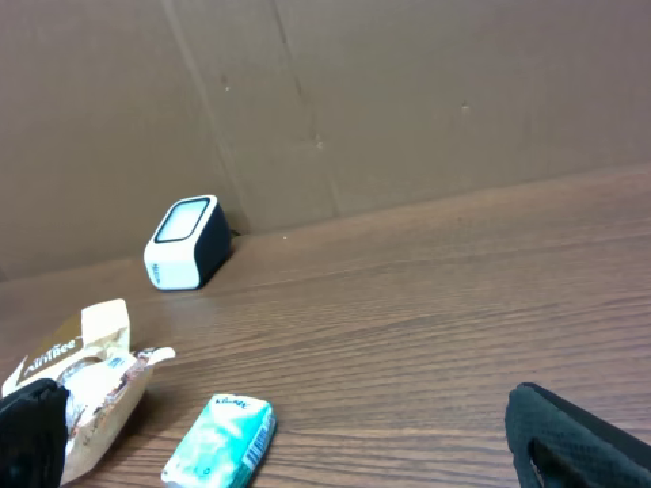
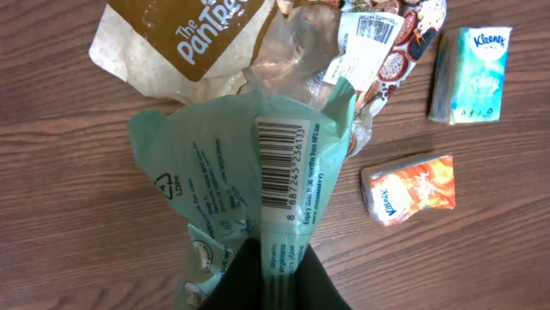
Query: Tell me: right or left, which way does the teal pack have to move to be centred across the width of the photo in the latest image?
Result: left
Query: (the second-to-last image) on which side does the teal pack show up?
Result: left
